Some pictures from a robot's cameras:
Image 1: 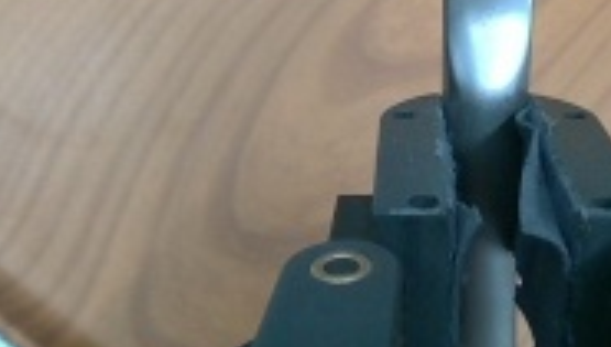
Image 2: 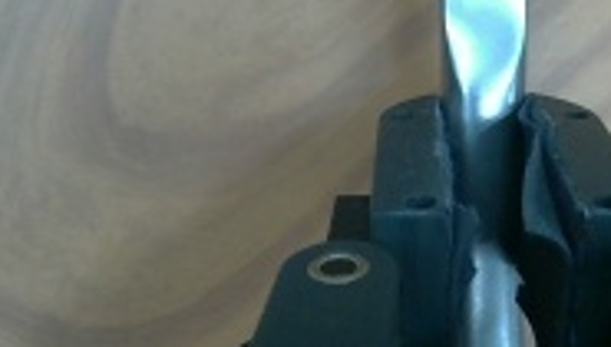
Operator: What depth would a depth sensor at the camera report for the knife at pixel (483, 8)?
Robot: 0.096 metres.
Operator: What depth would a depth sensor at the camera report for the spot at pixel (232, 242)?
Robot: 0.110 metres.
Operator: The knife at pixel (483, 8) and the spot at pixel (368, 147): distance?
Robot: 0.028 metres.
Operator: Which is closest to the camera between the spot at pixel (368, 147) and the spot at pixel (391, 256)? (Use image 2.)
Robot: The spot at pixel (391, 256).
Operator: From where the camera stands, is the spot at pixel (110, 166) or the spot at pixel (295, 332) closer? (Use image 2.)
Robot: The spot at pixel (295, 332).
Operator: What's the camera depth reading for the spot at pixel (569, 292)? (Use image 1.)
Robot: 0.074 metres.
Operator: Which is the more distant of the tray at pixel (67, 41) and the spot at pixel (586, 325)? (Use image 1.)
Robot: The tray at pixel (67, 41).
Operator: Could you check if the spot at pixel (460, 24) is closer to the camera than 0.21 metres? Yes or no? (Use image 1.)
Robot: Yes.
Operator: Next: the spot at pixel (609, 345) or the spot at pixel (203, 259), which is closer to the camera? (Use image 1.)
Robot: The spot at pixel (609, 345).
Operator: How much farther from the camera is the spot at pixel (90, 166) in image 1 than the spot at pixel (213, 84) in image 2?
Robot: 0.066 metres.
